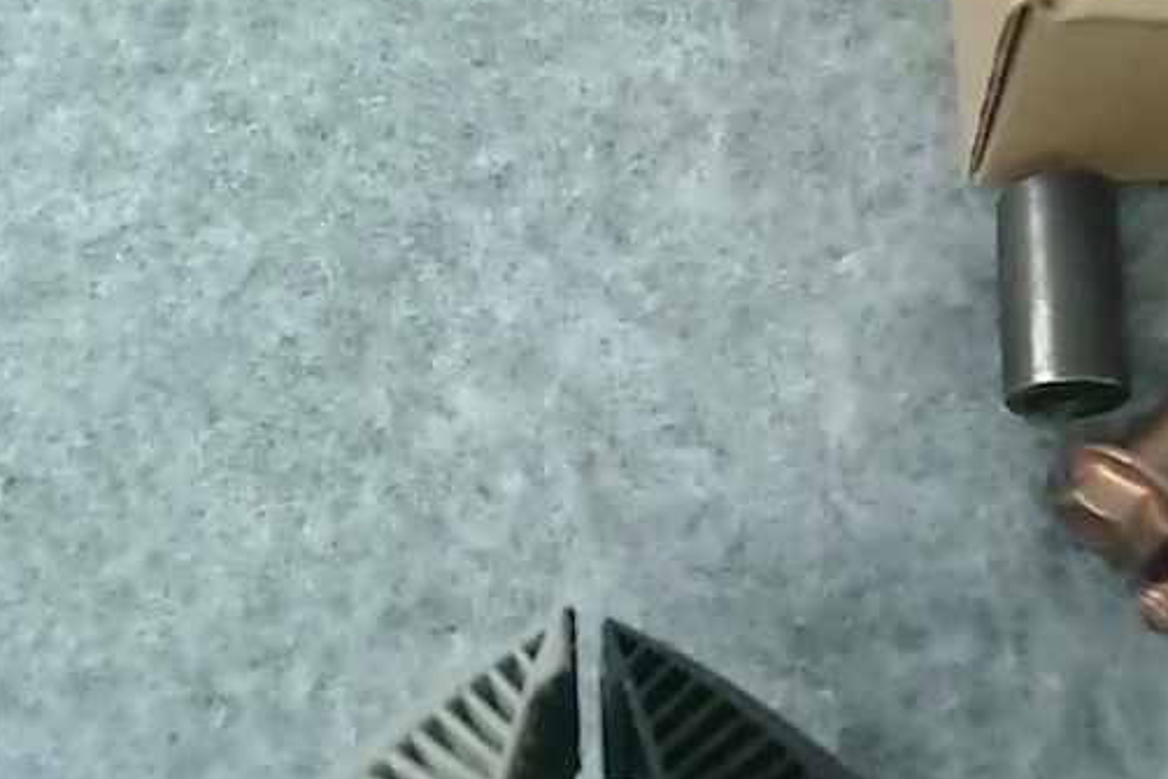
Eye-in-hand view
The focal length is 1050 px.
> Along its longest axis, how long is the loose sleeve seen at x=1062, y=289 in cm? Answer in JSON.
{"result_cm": 3.6}
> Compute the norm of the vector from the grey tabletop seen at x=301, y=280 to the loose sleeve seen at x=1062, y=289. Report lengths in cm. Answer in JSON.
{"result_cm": 12.4}
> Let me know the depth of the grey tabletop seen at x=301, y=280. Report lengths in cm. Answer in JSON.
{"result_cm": 18.0}
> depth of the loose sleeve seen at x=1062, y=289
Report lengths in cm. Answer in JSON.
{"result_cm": 15.2}
